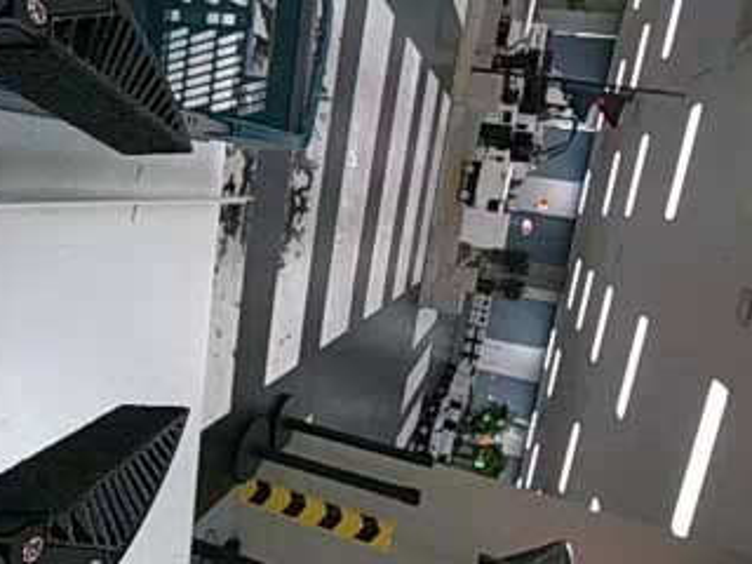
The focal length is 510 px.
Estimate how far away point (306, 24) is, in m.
0.413
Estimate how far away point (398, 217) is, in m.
4.692
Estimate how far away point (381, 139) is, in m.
3.732
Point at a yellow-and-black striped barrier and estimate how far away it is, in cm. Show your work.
Pixel: (311, 511)
Edge pixels: (240, 489), (390, 537)
Apparent size = √((390 - 240)² + (537 - 489)²) = 157 px
True size ≈ 78.1 cm
Distance from the camera = focal length · true size / apparent size = 510 · 78.1 / 157 = 253.7 cm
